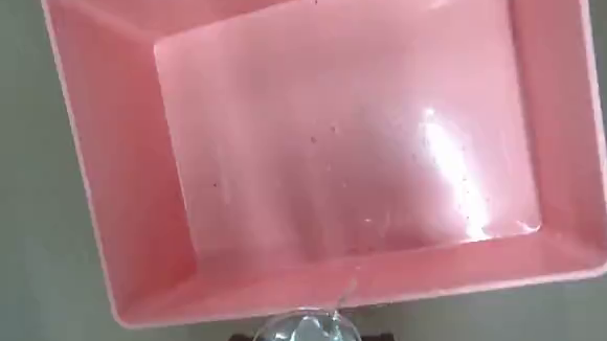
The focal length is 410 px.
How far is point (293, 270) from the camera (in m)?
0.351
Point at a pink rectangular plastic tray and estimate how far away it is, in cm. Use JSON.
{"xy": [298, 137], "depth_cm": 34.2}
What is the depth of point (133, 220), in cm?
30.6
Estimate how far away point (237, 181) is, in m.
0.357
